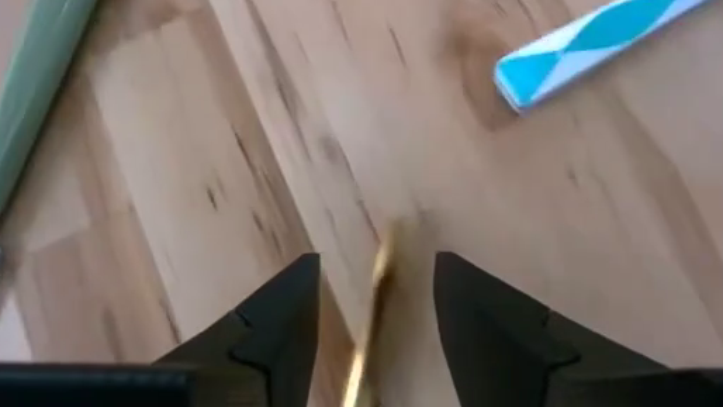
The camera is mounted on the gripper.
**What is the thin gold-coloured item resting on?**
It is resting on a wooden surface.

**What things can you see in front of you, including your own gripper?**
Black gripper fingers, a thin gold item, a pale green item, a blue-and-white patterned item, a wooden surface

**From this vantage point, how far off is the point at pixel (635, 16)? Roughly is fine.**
12 centimeters

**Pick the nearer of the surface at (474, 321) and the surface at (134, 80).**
The surface at (474, 321)

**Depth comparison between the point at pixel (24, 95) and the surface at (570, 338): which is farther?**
The point at pixel (24, 95)

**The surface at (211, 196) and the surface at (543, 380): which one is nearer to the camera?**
The surface at (543, 380)

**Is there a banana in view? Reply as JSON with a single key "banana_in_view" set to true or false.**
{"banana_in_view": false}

